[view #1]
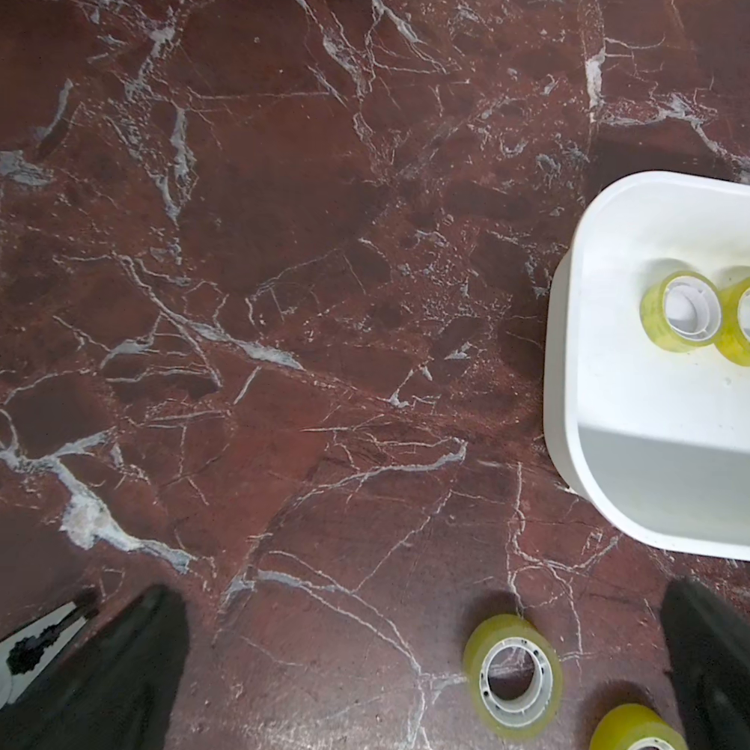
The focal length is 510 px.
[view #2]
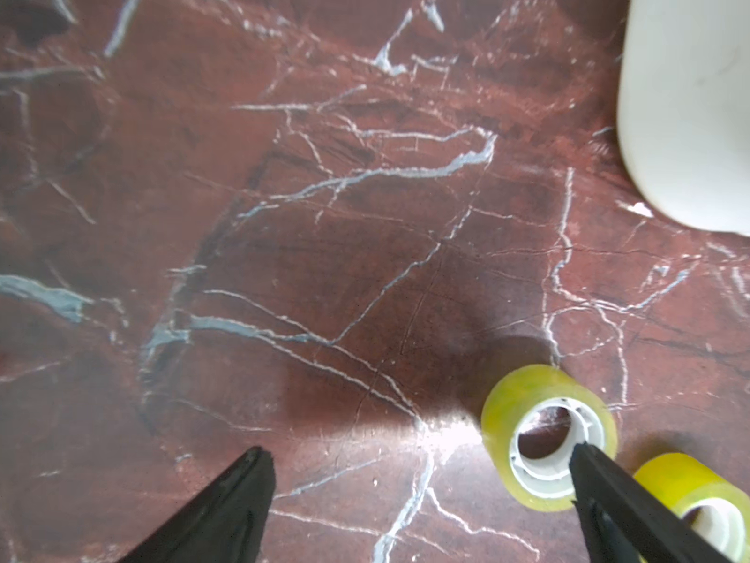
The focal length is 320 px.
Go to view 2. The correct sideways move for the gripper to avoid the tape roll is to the left.
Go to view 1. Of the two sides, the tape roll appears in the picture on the right.
